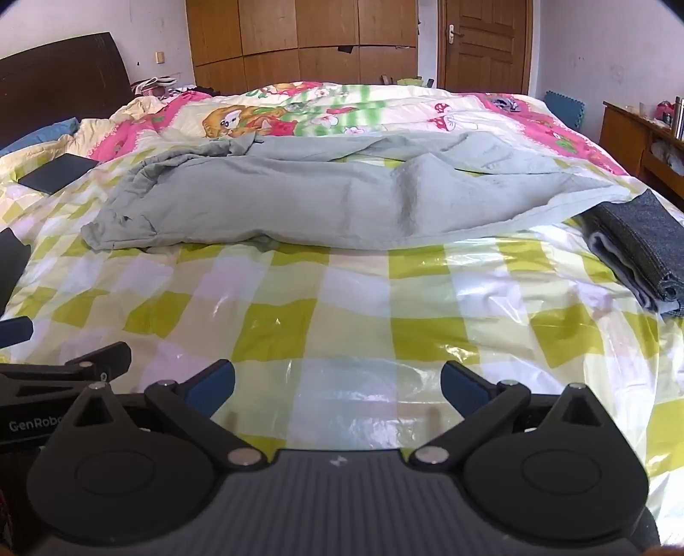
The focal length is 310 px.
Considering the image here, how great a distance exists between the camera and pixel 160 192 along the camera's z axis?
1.338ft

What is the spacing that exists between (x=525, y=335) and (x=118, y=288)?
0.361m

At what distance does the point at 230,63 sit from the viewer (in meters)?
1.829

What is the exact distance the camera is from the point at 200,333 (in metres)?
0.218

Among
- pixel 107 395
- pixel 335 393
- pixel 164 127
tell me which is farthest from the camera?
pixel 164 127

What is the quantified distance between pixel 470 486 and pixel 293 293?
21.4 centimetres

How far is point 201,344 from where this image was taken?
0.210 meters

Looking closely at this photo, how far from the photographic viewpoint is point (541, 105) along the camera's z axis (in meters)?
1.007

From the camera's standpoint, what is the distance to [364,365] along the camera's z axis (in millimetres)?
192

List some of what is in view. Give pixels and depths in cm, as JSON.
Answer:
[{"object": "yellow-green checked plastic cover", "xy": [342, 308], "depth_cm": 23.5}]

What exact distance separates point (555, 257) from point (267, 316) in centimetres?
27.8

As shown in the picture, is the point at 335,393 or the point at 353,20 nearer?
the point at 335,393

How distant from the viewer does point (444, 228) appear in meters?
0.315

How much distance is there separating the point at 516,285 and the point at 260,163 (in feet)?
1.207

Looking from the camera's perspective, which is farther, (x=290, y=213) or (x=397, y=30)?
(x=397, y=30)

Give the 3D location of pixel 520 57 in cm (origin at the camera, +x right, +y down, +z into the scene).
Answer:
(165.4, -206.4, 193.5)

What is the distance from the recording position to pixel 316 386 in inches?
7.05

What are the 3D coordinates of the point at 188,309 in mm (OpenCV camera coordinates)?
(-119, 18, 237)
